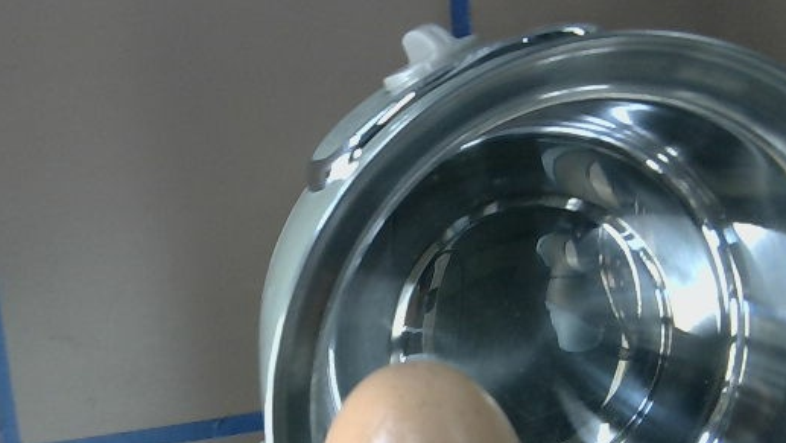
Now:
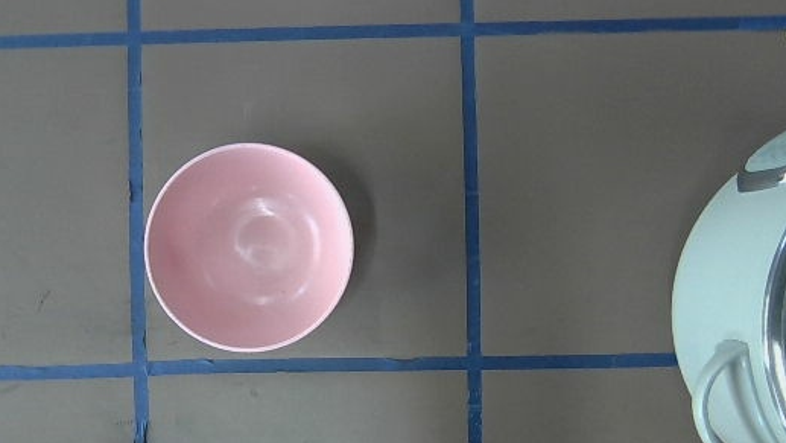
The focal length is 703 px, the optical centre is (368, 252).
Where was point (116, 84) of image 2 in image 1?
out of view
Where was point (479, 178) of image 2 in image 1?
out of view
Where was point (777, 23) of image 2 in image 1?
out of view
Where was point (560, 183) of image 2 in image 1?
[108, 182]
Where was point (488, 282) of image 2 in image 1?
[17, 339]
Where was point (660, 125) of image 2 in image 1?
[249, 83]
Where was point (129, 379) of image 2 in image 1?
out of view
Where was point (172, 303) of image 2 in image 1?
out of view
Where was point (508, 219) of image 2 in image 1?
[35, 243]
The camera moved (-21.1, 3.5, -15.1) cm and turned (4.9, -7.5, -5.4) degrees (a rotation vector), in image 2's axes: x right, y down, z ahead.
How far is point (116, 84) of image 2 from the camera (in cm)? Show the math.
In image 1: out of view, so can't triangulate
Depth by eye ~ 50.5 cm
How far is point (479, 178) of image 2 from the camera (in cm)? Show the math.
In image 1: out of view, so can't triangulate
Depth by eye ~ 49.9 cm
